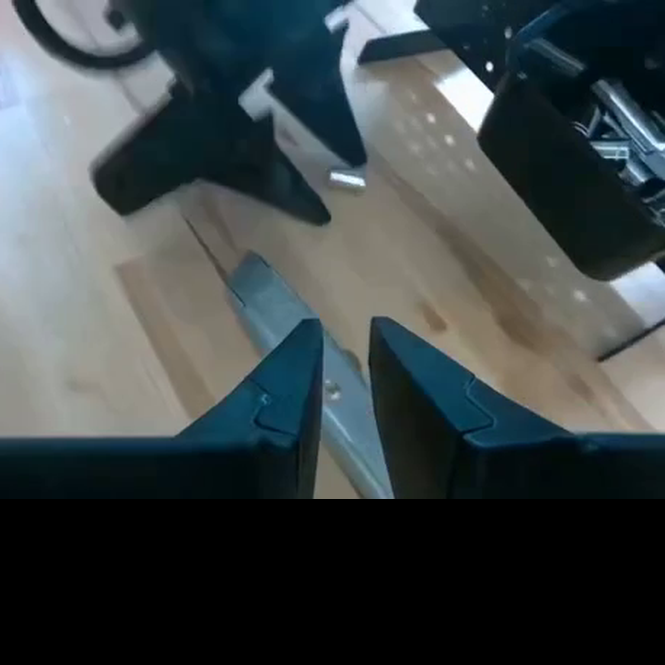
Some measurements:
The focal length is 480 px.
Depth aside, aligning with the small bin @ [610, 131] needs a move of 12 cm right and 3 cm up.
